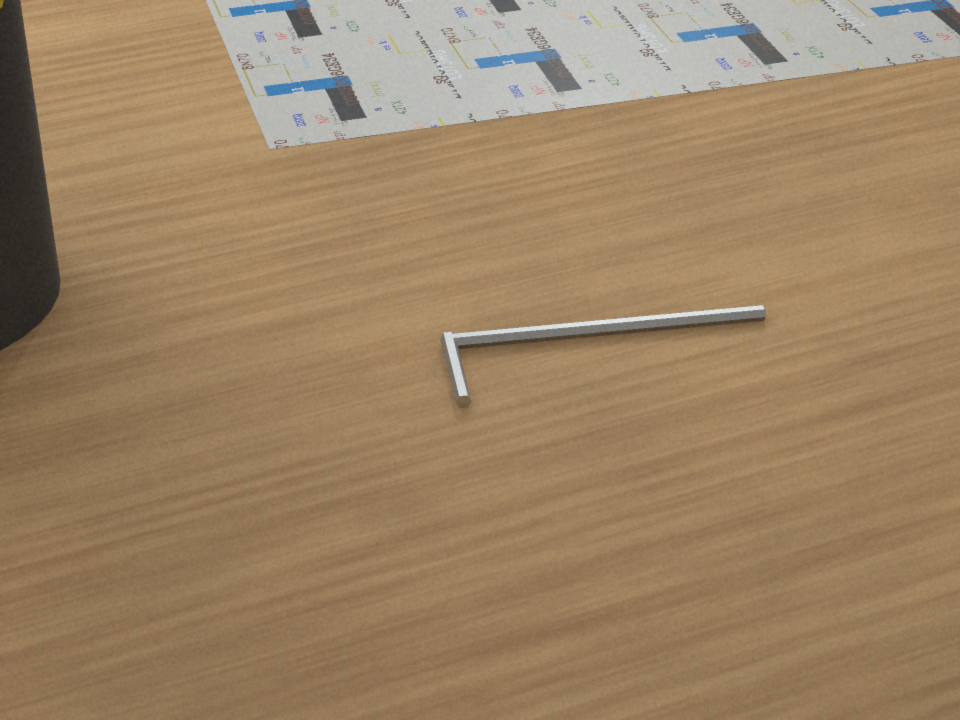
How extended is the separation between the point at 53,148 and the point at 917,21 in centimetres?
29.2

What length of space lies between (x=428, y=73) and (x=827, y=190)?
14.8cm

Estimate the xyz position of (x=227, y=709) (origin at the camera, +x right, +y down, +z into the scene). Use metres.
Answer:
(-0.051, 0.070, 0.425)

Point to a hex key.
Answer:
[579, 331]

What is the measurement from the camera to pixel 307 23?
73.3cm

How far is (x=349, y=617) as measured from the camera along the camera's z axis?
45.0cm

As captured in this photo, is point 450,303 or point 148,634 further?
point 450,303

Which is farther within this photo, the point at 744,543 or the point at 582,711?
the point at 744,543

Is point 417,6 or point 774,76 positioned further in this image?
point 417,6

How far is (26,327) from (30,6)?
23.4cm

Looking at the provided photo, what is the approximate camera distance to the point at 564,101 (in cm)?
67.2

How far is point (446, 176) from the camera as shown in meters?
0.629

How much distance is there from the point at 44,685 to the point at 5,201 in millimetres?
150

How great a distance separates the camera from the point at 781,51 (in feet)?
2.303

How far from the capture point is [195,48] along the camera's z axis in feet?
2.353

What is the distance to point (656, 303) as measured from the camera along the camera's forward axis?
22.09 inches

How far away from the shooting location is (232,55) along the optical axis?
2.331ft

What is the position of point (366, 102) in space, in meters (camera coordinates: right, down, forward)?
(-0.036, -0.082, 0.675)
